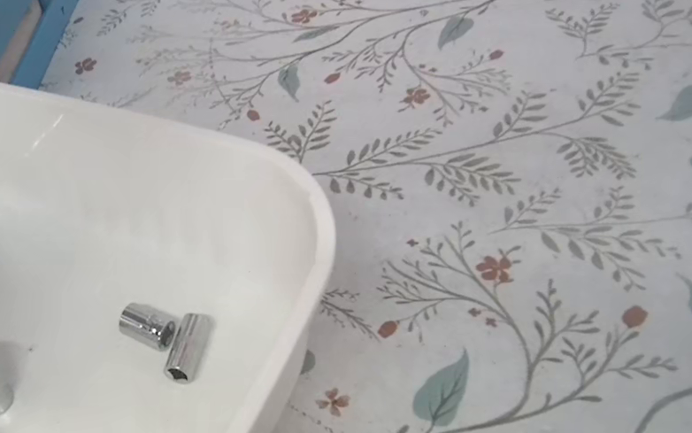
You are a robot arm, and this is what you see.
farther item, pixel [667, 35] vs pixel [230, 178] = Pixel [667, 35]
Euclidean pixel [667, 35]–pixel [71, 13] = 36.8 centimeters
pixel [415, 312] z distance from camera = 25.9 centimeters
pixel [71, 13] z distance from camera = 43.6 centimeters
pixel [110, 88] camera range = 37.3 centimeters
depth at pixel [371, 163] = 32.0 centimeters
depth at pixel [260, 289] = 25.4 centimeters
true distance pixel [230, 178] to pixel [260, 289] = 5.0 centimeters
